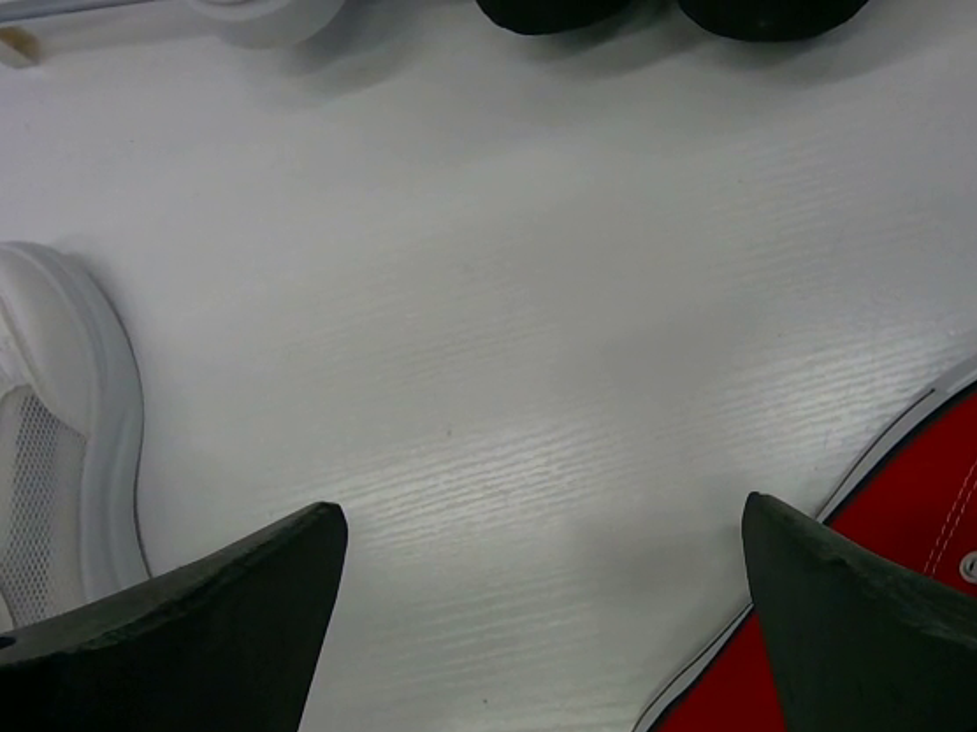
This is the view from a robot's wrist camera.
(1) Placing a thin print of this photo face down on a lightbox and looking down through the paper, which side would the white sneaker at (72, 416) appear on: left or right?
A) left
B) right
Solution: B
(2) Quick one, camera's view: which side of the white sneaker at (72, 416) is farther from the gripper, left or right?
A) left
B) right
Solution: A
